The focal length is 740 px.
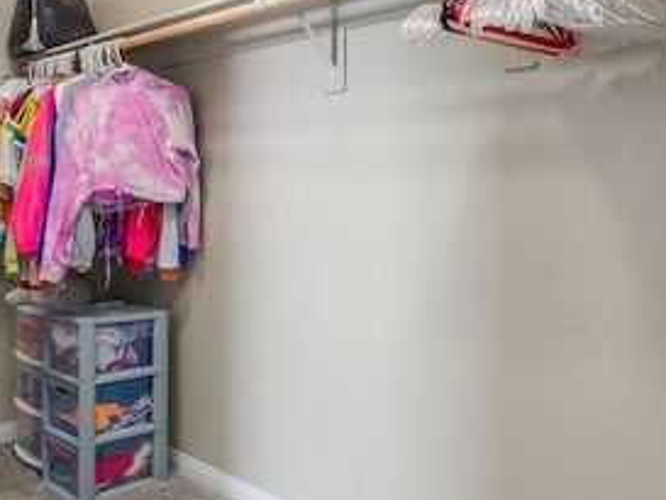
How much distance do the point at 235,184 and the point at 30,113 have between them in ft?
2.50

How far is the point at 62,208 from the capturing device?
226 centimetres

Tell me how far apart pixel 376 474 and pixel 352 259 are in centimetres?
58

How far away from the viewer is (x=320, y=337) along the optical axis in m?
2.22

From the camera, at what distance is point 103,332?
2.46m

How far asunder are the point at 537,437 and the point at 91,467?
4.72 feet

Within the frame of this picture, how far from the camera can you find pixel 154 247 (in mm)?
2509

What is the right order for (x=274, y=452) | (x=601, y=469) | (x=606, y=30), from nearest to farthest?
(x=606, y=30) → (x=601, y=469) → (x=274, y=452)

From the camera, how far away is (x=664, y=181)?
4.99ft

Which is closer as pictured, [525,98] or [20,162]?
[525,98]

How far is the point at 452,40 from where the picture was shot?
5.97 feet

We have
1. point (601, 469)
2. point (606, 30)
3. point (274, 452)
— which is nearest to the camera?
point (606, 30)

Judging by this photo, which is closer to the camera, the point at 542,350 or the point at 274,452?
the point at 542,350

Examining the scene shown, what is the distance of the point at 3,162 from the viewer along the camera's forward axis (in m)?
2.55

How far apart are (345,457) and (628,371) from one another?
875 mm

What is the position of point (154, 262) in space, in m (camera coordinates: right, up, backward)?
(-0.61, -0.04, -2.53)

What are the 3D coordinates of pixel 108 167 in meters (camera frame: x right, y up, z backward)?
(-0.70, 0.26, -2.26)

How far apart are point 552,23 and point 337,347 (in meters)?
1.14

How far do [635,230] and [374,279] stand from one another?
0.71 meters

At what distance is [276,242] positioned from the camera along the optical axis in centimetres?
232

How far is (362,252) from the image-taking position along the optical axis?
81.6 inches

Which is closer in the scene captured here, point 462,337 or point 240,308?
point 462,337

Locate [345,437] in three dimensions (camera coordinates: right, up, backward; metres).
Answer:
(0.03, -0.52, -2.17)
